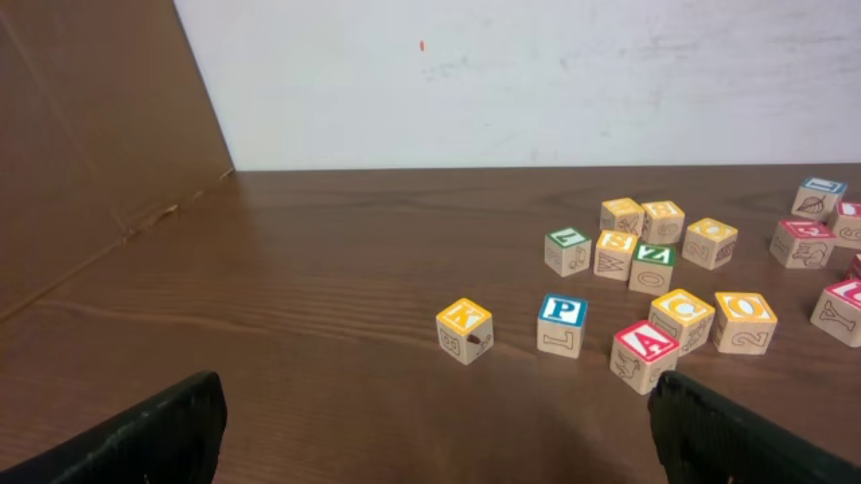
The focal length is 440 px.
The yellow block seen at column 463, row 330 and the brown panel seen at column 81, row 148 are 486 millimeters apart.
